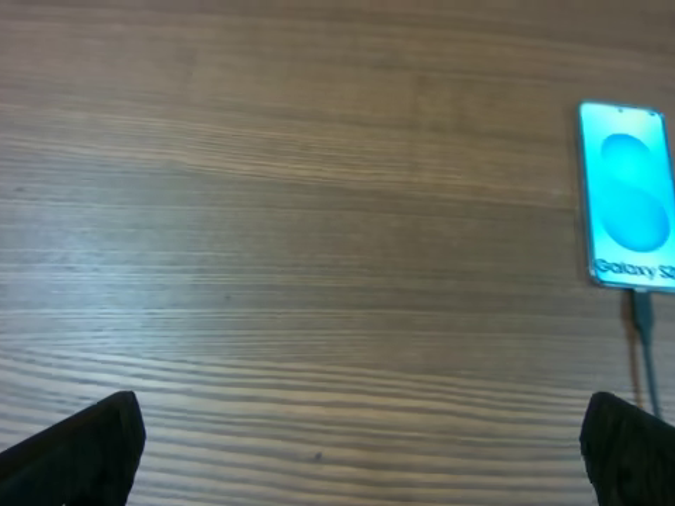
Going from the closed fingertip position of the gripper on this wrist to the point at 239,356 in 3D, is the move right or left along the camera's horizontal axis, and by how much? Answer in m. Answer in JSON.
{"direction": "left", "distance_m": 0.063}

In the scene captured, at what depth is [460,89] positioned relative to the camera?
345mm

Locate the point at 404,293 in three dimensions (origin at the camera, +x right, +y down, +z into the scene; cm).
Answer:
(4.3, 2.6, 29.0)

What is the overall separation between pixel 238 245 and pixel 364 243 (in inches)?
3.19

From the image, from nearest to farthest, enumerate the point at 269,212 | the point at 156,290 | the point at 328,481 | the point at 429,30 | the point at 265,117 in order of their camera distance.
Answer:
the point at 328,481, the point at 156,290, the point at 269,212, the point at 265,117, the point at 429,30

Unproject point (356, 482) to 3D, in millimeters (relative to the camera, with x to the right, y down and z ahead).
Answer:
(11, 129, 253)

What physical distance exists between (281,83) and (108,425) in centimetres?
29.6

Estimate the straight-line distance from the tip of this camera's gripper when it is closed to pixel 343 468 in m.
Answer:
0.183

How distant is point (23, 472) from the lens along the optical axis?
0.215ft

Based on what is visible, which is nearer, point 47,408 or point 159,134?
point 47,408

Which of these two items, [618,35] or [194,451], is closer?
[194,451]

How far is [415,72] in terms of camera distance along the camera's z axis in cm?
34.8

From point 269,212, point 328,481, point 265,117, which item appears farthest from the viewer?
point 265,117

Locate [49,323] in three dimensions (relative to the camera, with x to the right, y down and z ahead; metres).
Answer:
(-0.166, 0.041, 0.274)

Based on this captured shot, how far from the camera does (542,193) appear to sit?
0.319 metres

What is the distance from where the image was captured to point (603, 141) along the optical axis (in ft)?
1.077

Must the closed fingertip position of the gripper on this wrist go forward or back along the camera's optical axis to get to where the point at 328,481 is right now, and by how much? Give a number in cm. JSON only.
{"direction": "forward", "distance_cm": 15.8}

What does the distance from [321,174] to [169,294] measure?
12.4 centimetres

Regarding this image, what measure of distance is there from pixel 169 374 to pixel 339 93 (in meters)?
0.223

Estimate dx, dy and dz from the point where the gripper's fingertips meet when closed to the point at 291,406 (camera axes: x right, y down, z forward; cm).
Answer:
(-3.2, 5.5, 17.0)

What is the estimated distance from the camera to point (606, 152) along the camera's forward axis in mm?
325

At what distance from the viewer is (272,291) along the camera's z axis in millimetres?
287

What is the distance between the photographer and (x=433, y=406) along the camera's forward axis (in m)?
0.269

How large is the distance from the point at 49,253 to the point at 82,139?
80 millimetres

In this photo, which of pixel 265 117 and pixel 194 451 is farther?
pixel 265 117

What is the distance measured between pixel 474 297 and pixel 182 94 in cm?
24.6

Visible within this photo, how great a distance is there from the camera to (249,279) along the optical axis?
0.946 feet
